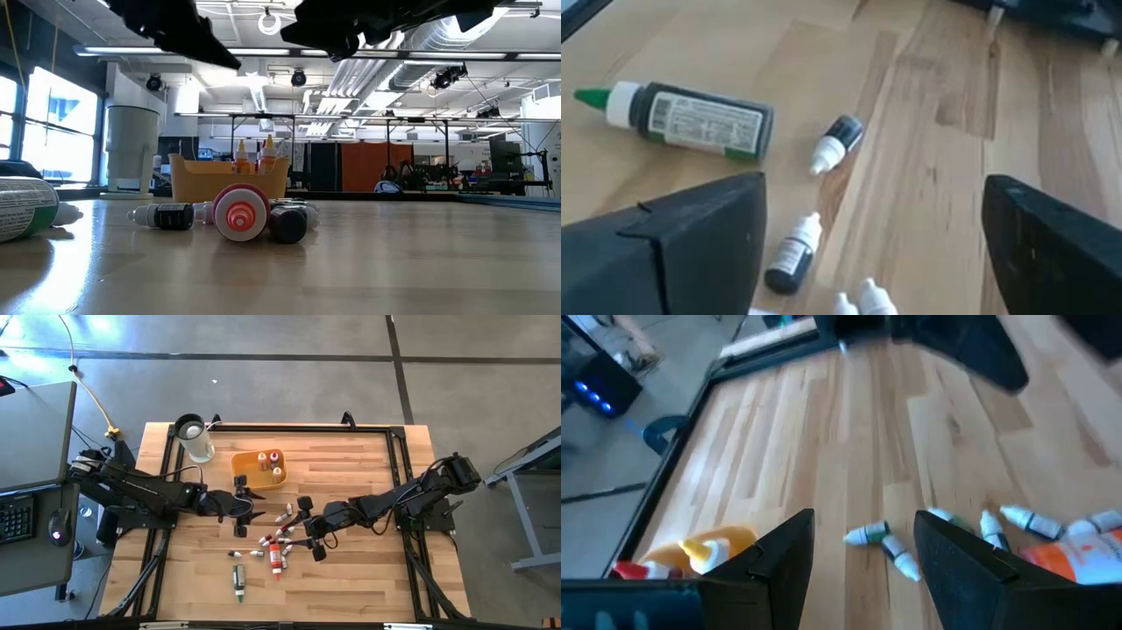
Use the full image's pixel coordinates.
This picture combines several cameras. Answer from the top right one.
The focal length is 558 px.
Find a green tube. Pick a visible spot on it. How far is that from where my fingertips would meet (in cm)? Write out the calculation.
Where the fingertips would meet: pixel (883, 195), depth ≈ 10.9 cm
Green tube: pixel (689, 117), depth ≈ 32.2 cm
Ahead = object depth − fingertip depth = 32.2 − 10.9 = 21.3 cm
Right of the fingertips ≈ -9.1 cm
Down from the fingertips ≈ -0.9 cm
Total distance = √(ahead² + right² + down²) = √(21.3² + (-9.1)² + (-0.9)²) = 23.2 cm
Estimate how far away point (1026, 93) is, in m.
0.440
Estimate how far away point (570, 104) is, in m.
0.356
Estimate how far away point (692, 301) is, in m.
0.066
